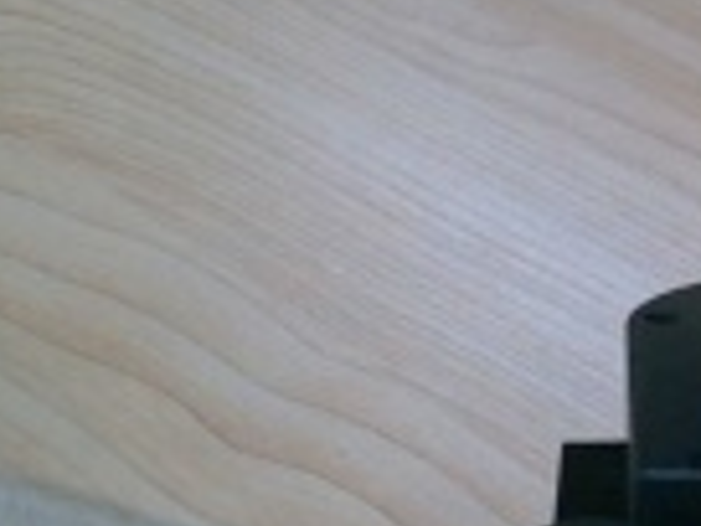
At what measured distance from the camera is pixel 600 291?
9.77 inches

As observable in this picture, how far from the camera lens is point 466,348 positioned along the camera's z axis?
249mm

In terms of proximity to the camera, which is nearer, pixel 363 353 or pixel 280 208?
pixel 363 353

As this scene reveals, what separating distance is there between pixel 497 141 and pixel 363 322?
0.190 feet

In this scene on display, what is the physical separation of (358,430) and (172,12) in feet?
0.468

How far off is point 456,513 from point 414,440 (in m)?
0.019

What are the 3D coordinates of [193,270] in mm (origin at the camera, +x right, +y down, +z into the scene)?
(-35, 2, 278)

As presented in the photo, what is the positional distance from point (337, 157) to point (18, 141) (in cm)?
8.4

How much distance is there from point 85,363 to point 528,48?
132 millimetres

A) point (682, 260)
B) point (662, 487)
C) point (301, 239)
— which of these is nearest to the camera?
point (662, 487)

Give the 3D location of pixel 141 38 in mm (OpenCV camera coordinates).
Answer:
(-53, -60, 326)

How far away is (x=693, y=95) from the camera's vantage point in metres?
0.272

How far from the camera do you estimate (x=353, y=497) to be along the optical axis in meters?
0.236

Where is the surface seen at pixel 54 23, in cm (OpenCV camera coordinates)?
(-7.7, -6.5, 33.7)

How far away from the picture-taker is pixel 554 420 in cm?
23.4

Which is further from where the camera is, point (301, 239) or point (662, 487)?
point (301, 239)

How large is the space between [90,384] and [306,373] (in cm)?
4.8

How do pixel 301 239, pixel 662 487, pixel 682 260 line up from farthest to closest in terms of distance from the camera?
pixel 301 239, pixel 682 260, pixel 662 487

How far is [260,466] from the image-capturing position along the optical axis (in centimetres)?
24.5

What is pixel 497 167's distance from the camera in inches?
10.80

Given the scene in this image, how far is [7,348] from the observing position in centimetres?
27.8

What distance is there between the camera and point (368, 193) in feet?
0.914
